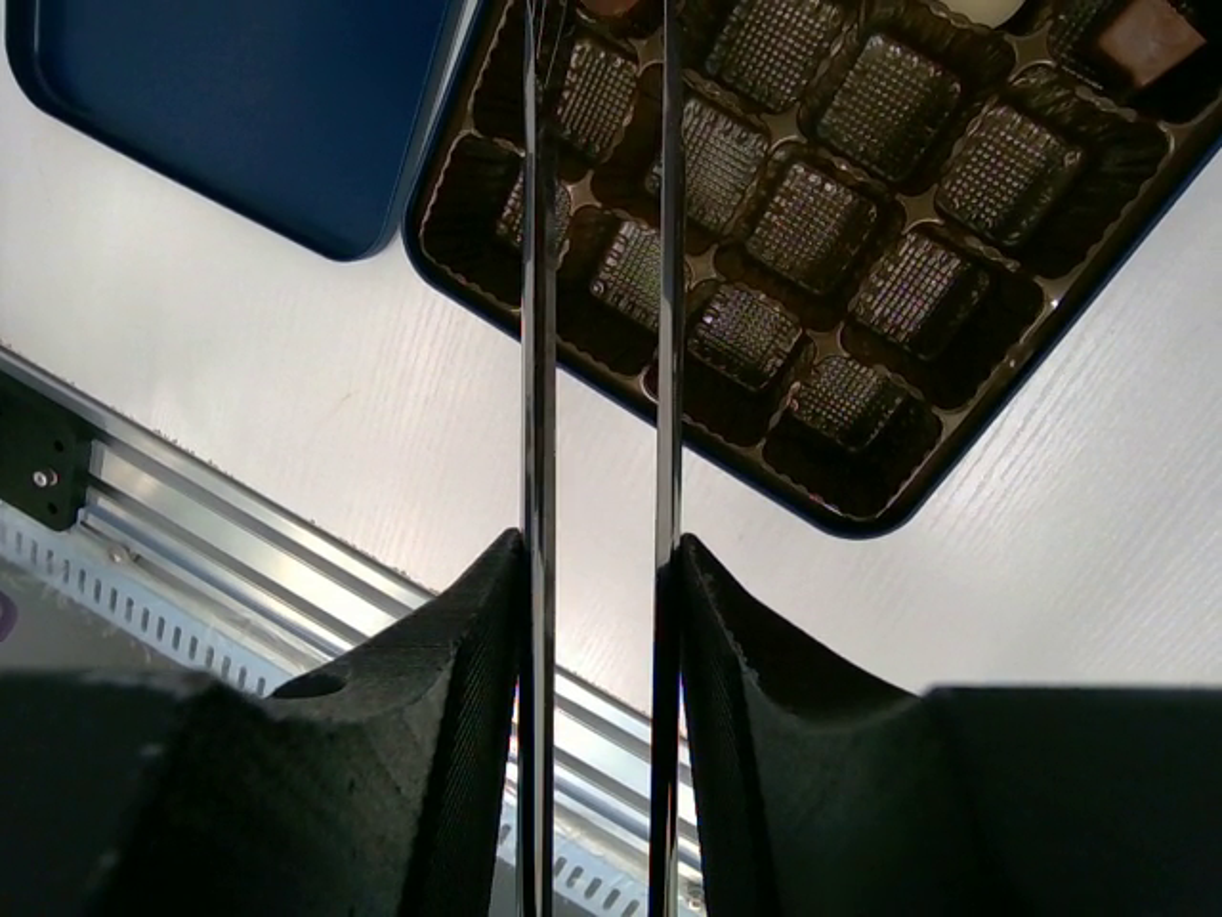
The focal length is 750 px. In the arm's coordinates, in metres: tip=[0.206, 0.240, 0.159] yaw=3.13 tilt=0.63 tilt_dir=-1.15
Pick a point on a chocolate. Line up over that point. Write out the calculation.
Chocolate: at (1148, 39)
Spot straight below the gripper: (690, 429)
Offset right in the picture: about 0.109 m
Offset up in the picture: about 0.106 m
Picture right, in the arm's axes = (cos(yaw), sin(yaw)) = (cos(3.13), sin(3.13)) = (-1.000, 0.012)
Picture up, in the arm's axes = (-sin(yaw), cos(yaw)) = (-0.012, -1.000)
Move = offset right * picture right + offset up * picture up = 0.109 * (-1.000, 0.012) + 0.106 * (-0.012, -1.000) = (-0.110, -0.105) m
Goal = tip + move = (0.206, 0.240) + (-0.110, -0.105) = (0.096, 0.135) m
Distance to move = sqrt((-0.110)^2 + (-0.105)^2) = 0.152 m
Lined up to begin with (within 0.02 m)? 0.152 >= 0.02, so no
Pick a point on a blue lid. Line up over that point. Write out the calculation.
Blue lid: at (277, 106)
Spot straight below the gripper: (690, 429)
Offset right in the picture: about -0.178 m
Offset up in the picture: about 0.105 m
Picture right, in the arm's axes = (cos(yaw), sin(yaw)) = (cos(3.13), sin(3.13)) = (-1.000, 0.012)
Picture up, in the arm's axes = (-sin(yaw), cos(yaw)) = (-0.012, -1.000)
Move = offset right * picture right + offset up * picture up = -0.178 * (-1.000, 0.012) + 0.105 * (-0.012, -1.000) = (0.177, -0.107) m
Goal = tip + move = (0.206, 0.240) + (0.177, -0.107) = (0.383, 0.133) m
Distance to move = sqrt(0.177^2 + (-0.107)^2) = 0.207 m
Lined up to begin with (within 0.02 m)? 0.207 >= 0.02, so no
